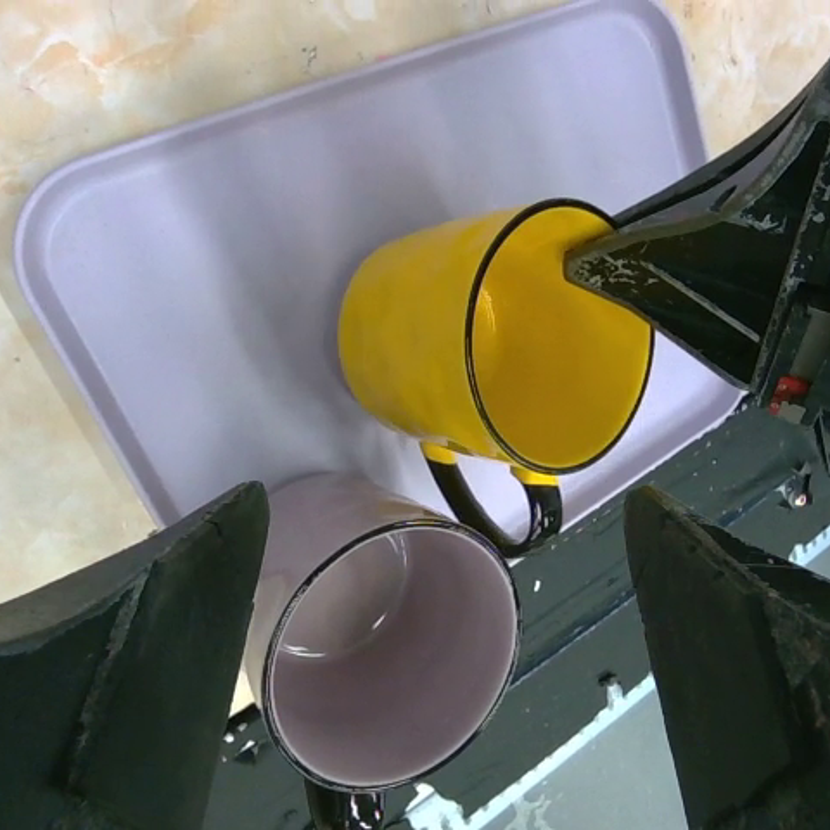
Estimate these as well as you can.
Q: Along the approach direction, how far must the gripper still advance to reach the yellow mug at 466,372?
A: 5.5 cm.
Q: Current distance from fingertips to the white mug at 383,644?
A: 15.3 cm.
Q: side-to-side offset of the yellow mug at 466,372 from fingertips
A: 0.5 cm to the right.
